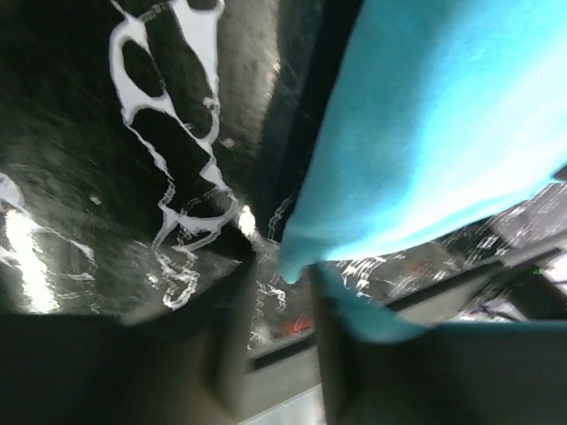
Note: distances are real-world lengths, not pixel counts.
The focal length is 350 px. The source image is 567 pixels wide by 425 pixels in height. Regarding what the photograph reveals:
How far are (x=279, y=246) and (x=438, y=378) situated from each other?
124 millimetres

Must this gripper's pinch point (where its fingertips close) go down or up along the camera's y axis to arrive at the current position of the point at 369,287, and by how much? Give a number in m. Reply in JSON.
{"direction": "down", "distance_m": 0.033}

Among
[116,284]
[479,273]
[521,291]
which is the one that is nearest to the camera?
[116,284]

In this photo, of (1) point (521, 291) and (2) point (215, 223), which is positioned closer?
(2) point (215, 223)

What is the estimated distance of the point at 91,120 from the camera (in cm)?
7.9

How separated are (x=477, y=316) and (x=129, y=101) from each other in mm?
596

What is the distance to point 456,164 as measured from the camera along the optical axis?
0.111m

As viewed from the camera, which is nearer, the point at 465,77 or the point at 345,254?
the point at 465,77

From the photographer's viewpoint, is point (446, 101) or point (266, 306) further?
point (266, 306)

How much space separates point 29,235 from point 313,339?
8.94 inches

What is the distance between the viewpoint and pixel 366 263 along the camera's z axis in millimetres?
216

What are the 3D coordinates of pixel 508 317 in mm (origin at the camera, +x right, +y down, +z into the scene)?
(320, 145, 488)

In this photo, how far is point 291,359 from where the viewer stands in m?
0.280

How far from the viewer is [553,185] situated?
291 millimetres

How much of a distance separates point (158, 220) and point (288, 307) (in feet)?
0.389

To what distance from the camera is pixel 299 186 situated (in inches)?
5.21

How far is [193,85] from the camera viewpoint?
0.085 meters

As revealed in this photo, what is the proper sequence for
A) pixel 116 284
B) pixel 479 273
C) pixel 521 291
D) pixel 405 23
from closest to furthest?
pixel 405 23 → pixel 116 284 → pixel 479 273 → pixel 521 291

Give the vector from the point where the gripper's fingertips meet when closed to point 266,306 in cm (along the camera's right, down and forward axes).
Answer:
(-0.8, 3.1, 4.3)

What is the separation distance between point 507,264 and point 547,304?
0.079 m

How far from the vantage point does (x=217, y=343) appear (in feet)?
0.212

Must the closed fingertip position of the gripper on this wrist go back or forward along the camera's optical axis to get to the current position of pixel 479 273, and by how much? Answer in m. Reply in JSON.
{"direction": "forward", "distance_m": 0.246}

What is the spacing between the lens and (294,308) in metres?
0.213

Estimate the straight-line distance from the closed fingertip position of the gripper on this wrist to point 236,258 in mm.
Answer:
19

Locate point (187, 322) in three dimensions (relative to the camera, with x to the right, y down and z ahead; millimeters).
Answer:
(-21, 23, 73)

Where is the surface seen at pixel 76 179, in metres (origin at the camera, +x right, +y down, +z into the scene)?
(-0.053, -0.009, 0.088)

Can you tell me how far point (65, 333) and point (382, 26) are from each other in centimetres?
8.6
